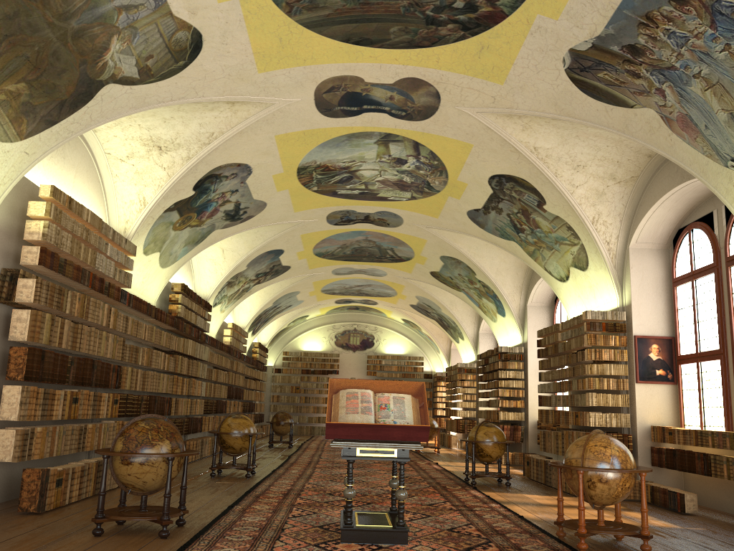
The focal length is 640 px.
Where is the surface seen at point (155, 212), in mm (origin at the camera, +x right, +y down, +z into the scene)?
(-4600, -1654, 13801)

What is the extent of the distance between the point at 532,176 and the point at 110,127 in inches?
339

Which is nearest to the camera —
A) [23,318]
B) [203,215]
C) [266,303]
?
[23,318]

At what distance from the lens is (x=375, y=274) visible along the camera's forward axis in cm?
2805

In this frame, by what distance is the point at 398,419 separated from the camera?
765 cm

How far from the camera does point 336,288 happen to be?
31511mm

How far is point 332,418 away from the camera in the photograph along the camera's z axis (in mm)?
7608

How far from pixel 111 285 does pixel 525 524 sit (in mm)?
8541

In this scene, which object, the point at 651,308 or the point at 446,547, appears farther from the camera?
the point at 651,308

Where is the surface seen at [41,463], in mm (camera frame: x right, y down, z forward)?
(-5638, 3043, 11023)

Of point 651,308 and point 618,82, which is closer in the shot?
point 618,82

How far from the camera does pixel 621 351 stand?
1336cm

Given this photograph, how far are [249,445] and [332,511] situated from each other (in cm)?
495

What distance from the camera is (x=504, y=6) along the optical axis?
908 centimetres

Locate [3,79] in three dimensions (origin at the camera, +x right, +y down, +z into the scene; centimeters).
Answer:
(-454, -261, 795)

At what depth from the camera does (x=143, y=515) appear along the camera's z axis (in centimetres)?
771

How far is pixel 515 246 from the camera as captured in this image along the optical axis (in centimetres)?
1763

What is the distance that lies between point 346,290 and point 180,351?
15.4 m

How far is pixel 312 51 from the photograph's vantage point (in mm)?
10560

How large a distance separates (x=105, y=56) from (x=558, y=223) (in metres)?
10.1

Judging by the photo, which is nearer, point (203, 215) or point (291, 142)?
point (291, 142)

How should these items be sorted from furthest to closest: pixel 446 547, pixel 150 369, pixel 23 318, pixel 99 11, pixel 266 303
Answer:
pixel 266 303, pixel 150 369, pixel 23 318, pixel 99 11, pixel 446 547

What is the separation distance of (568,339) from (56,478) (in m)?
11.1
